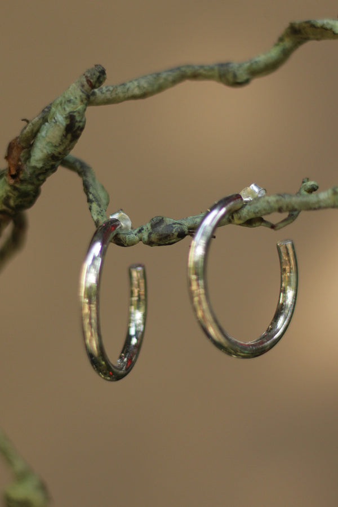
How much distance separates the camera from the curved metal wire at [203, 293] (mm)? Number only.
165
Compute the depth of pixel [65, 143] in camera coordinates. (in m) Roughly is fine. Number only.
0.18
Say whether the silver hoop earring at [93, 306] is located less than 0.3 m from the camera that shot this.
Yes
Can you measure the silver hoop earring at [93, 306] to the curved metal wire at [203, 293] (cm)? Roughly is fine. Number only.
2
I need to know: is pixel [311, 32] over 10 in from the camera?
No
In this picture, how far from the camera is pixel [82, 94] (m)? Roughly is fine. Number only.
0.18
